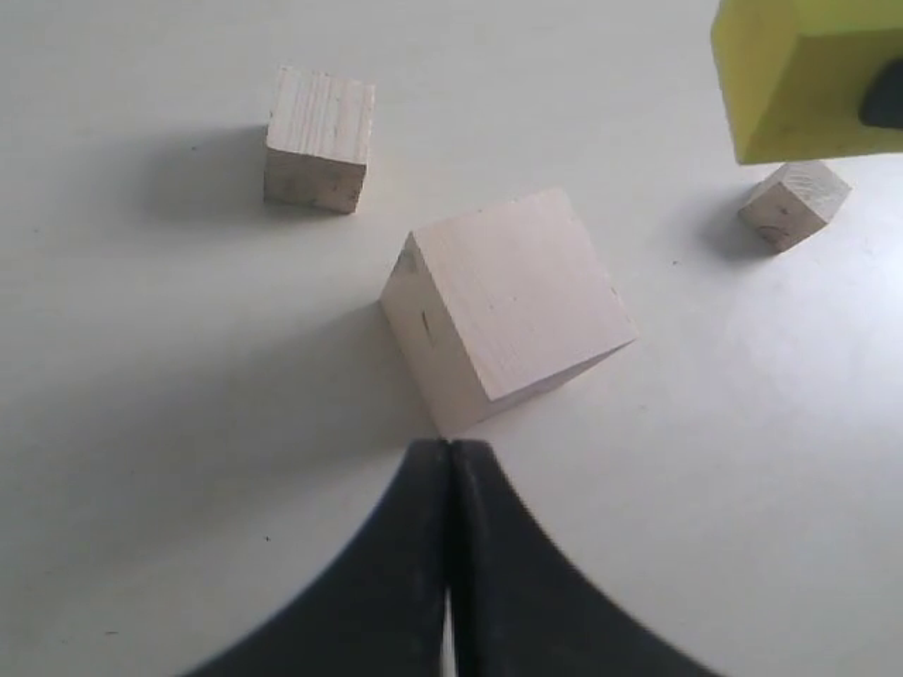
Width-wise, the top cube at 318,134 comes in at 4.8 centimetres.
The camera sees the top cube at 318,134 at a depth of 33.8 centimetres.
